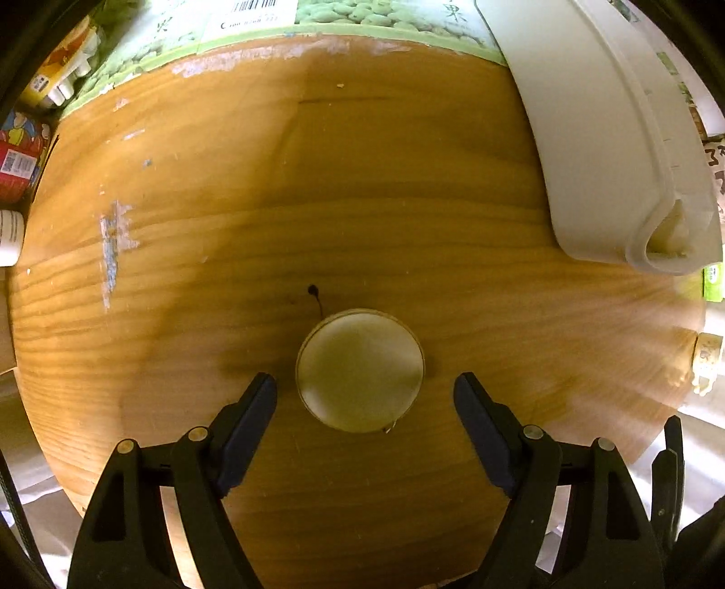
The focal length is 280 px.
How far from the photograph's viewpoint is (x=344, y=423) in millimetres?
108

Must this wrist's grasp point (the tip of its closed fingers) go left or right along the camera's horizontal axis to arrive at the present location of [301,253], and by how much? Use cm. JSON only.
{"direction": "left", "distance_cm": 2.6}

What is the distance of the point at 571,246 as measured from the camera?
11.9 centimetres

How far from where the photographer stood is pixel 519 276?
0.433 feet

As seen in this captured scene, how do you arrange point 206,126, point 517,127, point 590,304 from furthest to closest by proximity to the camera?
point 590,304, point 517,127, point 206,126

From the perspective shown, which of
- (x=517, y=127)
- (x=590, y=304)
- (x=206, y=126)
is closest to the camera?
(x=206, y=126)

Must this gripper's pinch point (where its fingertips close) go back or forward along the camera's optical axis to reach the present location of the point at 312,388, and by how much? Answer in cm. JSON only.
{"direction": "back", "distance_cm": 2.6}

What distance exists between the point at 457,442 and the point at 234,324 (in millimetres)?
131

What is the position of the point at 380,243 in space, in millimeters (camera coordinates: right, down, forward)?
(8, -26, 119)

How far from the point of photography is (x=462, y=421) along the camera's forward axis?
10.1 cm

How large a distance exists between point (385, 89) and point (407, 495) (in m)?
0.225

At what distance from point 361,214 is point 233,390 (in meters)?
0.099

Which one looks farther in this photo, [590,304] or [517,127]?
[590,304]

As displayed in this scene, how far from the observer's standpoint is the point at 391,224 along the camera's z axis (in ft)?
0.389

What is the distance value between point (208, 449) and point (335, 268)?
0.085 m

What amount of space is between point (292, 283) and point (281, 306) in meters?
0.011

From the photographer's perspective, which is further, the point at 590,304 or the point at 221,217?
the point at 590,304

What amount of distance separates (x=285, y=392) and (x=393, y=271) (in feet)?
0.240

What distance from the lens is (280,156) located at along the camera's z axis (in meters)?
0.107

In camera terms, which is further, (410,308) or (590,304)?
(590,304)

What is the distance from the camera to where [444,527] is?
14.8cm

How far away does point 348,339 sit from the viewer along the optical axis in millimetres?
103

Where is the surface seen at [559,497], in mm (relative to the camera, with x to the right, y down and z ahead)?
(196, 194, 174)

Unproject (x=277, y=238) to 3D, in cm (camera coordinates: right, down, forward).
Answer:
(-3.6, -2.7, 11.2)

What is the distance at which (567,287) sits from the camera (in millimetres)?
139

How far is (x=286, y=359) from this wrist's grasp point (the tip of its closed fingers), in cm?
3.7

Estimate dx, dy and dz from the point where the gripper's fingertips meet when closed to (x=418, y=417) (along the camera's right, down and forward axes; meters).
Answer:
(0.028, 0.023, 0.000)
